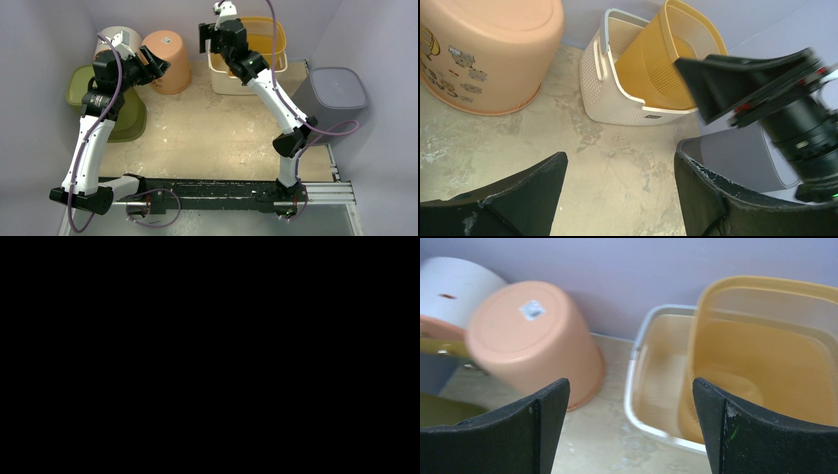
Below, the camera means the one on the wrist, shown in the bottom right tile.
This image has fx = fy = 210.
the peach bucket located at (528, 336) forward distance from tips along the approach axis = 17.7cm
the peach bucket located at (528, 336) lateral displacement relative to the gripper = 17.7cm to the left
